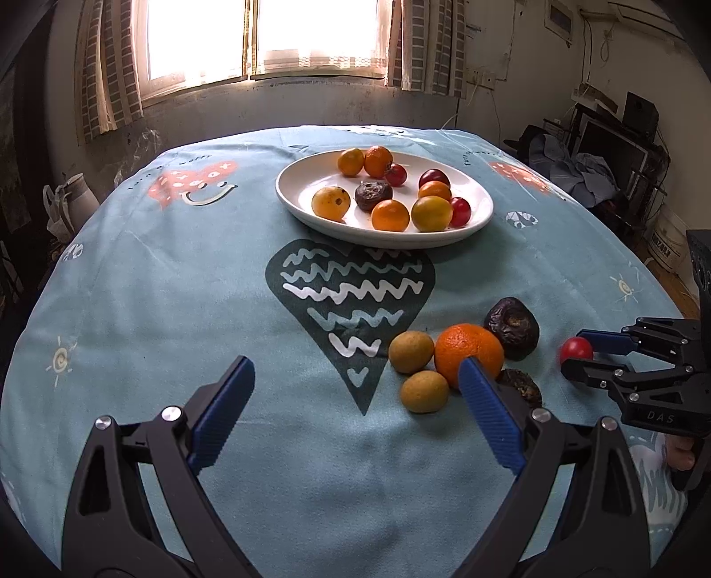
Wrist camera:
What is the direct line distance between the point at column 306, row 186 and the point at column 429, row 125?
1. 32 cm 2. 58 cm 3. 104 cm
3. 104 cm
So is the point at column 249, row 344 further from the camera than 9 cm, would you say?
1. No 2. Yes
2. Yes
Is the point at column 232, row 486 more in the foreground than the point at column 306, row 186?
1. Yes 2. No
1. Yes
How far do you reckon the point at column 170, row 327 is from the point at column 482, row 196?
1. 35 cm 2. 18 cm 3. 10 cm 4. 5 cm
1. 35 cm
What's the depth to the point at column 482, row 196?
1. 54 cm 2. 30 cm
2. 30 cm
